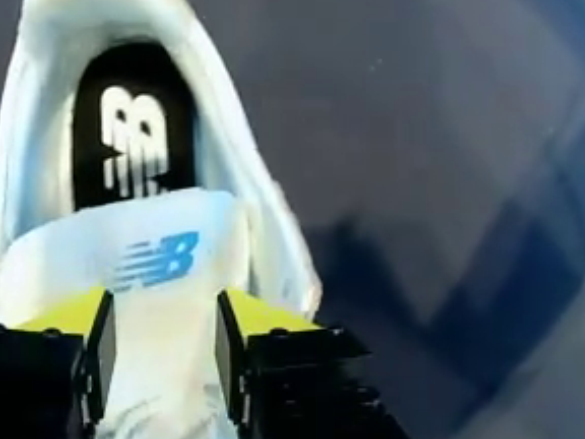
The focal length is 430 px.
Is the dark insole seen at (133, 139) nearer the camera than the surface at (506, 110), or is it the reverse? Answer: The dark insole seen at (133, 139).
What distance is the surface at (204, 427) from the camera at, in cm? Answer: 12.7 cm.
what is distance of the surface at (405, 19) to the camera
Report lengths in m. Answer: 0.258 m.
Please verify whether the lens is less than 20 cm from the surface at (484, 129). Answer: No.
